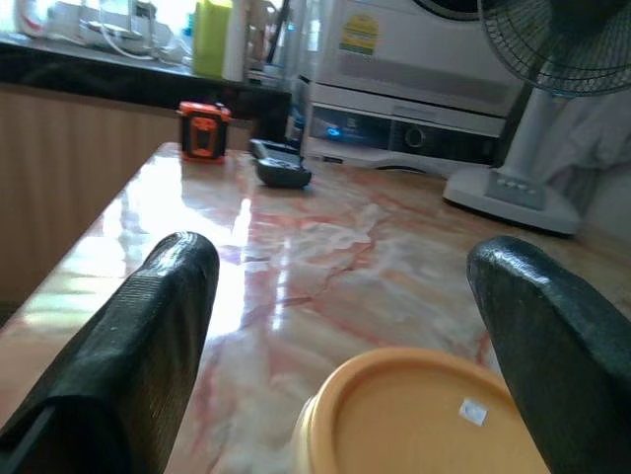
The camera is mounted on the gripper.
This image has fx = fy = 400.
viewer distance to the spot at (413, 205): 26.6 in
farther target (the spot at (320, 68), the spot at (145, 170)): the spot at (320, 68)
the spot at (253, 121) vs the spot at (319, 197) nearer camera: the spot at (319, 197)
